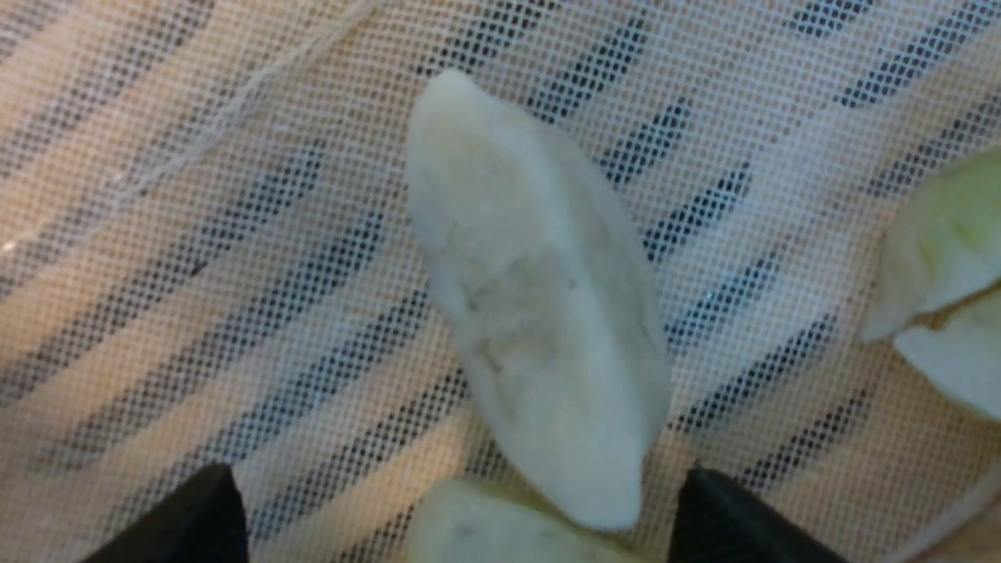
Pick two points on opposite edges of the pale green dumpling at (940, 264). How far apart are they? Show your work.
Actual size ≈ 1.8 cm
Edges: (909, 199), (958, 300)
Size in the image = √((958 − 909)² + (300 − 199)²) = 112 px
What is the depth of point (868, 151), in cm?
12.3
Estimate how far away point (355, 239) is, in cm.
12.5
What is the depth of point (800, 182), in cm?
12.4
